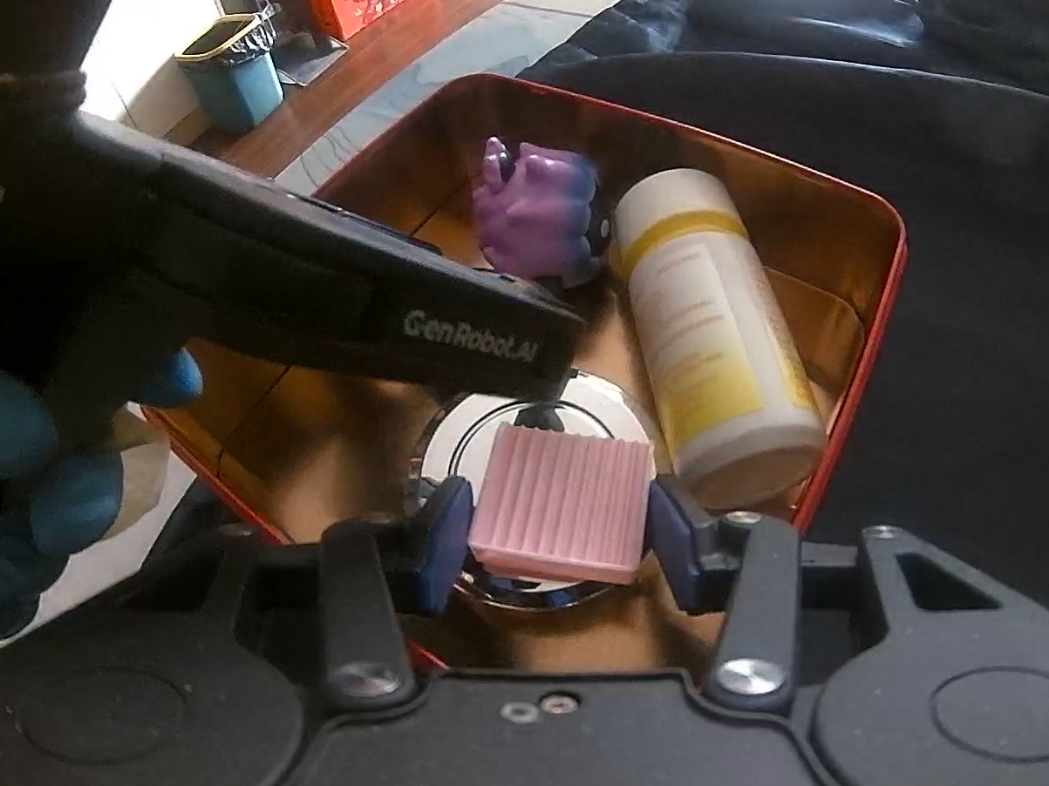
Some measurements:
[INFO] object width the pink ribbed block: 34 mm
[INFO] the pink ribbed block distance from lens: 131 mm
